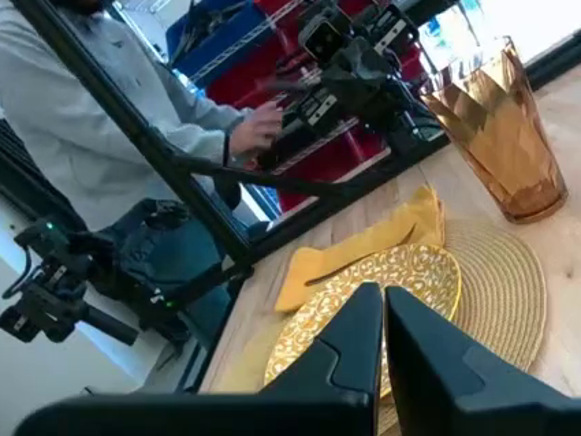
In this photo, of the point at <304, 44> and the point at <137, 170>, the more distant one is the point at <137, 170>.
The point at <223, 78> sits two thousand eight hundred fifty-five millimetres from the camera.
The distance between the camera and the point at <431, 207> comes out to five hundred fifteen millimetres.
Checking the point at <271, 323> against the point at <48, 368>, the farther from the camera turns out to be the point at <48, 368>.
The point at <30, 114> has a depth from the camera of eight hundred eighty-seven millimetres.
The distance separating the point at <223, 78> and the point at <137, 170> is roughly two thousand forty-two millimetres.
